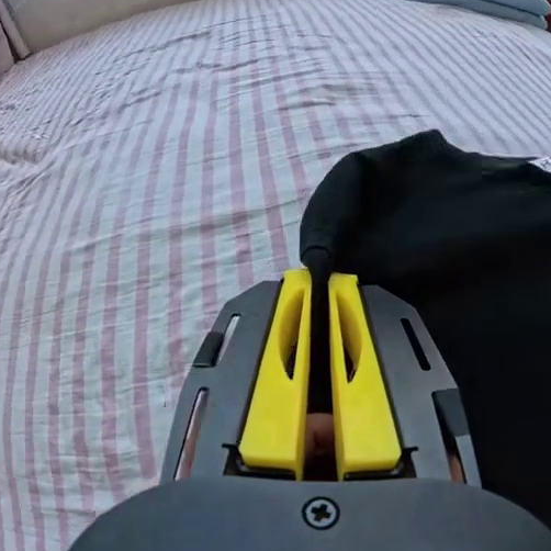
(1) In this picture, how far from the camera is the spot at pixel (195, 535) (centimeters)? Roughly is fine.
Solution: 4 cm
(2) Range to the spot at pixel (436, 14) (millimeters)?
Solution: 601 mm
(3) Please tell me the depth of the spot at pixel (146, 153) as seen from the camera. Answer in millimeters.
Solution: 398 mm
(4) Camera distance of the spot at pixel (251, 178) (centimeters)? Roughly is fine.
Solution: 35 cm
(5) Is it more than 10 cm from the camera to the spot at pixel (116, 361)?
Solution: yes
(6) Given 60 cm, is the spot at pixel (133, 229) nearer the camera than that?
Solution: yes
